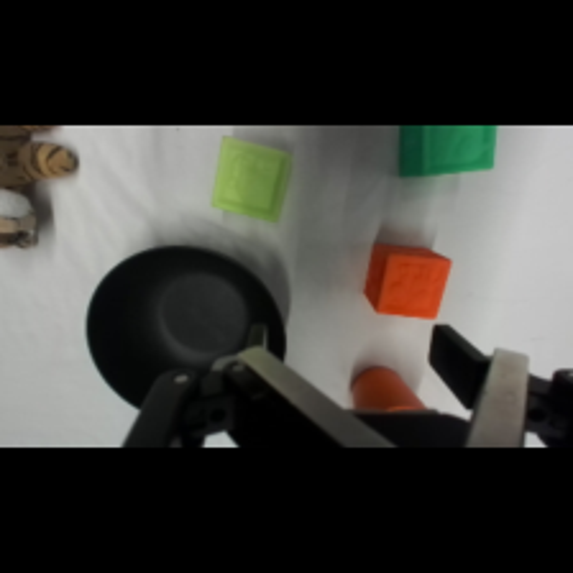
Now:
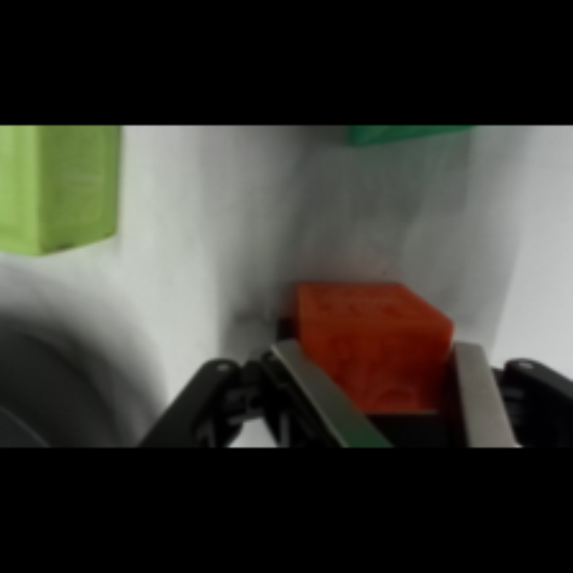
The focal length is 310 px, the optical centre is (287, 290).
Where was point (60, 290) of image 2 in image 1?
[246, 241]
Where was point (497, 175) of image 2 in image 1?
[465, 195]
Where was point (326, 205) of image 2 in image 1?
[382, 206]
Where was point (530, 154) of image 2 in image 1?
[481, 186]
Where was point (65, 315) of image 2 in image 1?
[246, 254]
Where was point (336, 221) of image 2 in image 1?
[386, 213]
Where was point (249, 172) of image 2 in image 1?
[347, 188]
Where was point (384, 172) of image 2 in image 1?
[411, 191]
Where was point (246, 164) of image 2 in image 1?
[346, 184]
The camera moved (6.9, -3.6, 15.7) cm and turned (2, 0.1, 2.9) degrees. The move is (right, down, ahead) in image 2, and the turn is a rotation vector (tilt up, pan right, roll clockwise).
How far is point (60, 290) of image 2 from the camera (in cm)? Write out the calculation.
Same point in image 1: (246, 241)
Lens distortion: small
Corrected for the turn = (246, 241) rotated by (-2, -0.1, -2.9) degrees = (244, 254)
Shift in x = 244 - 60 = 184 px
Pixels from centre = 244 - 287 = -43 px
Depth = (focal length * move right - pixels from centre * move ahead) / shift = (310 * 6.9 - (-43) * 15.7) / 184 = (2139 - (-675.1)) / 184 = 2814.1 / 184 = 15.3 cm
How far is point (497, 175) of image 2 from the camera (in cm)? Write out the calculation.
Same point in image 1: (465, 195)
Lens distortion: small
Corrected for the turn = (465, 195) rotated by (-2, -0.1, -2.9) degrees = (458, 198)
Shift in x = 458 - 497 = -39 px
Pixels from centre = 458 - 287 = 171 px
Depth = (focal length * move right - pixels from centre * move ahead) / shift = (310 * 6.9 - 171 * 15.7) / (-39) = (2139 - 2684.7) / (-39) = -545.7 / (-39) = 14.0 cm
